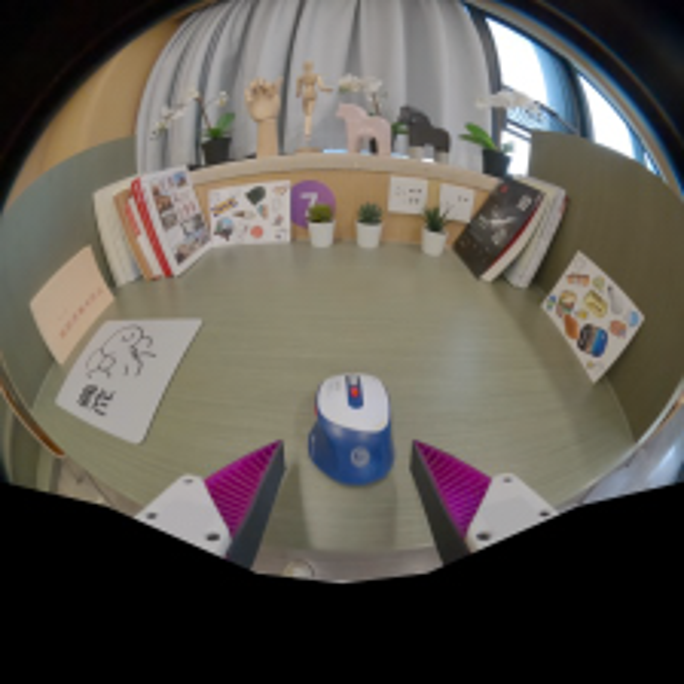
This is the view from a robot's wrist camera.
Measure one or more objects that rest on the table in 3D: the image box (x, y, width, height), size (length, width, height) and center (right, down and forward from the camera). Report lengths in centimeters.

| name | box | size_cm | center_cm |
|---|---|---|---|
| blue and white mouse | [308, 373, 86, 113] | [10.0, 6.6, 4.0] | [0.5, 7.1, 21.8] |

